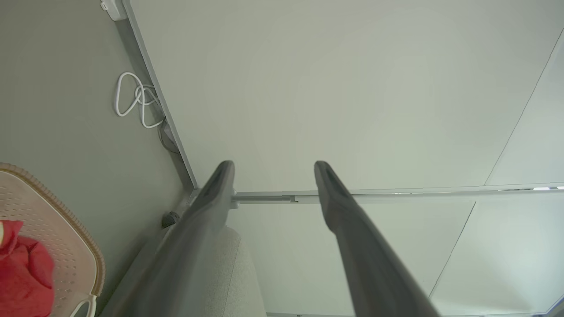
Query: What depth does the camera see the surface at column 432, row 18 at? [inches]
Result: 21.6 in
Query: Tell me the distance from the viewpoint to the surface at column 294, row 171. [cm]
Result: 84.9 cm
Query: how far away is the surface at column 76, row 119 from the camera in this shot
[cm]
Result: 49.5 cm
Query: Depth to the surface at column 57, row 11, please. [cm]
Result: 44.7 cm
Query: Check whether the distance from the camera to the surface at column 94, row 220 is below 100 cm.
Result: yes
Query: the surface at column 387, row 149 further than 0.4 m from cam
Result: yes
